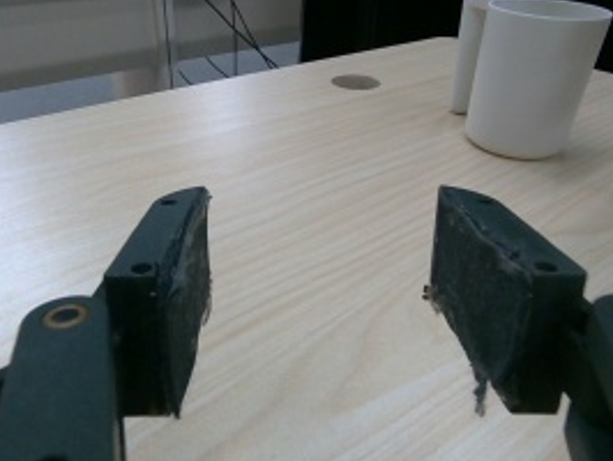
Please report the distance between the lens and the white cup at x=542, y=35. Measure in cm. 30.4cm
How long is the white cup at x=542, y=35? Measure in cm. 11.8cm
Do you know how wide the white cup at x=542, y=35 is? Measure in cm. 6.9cm
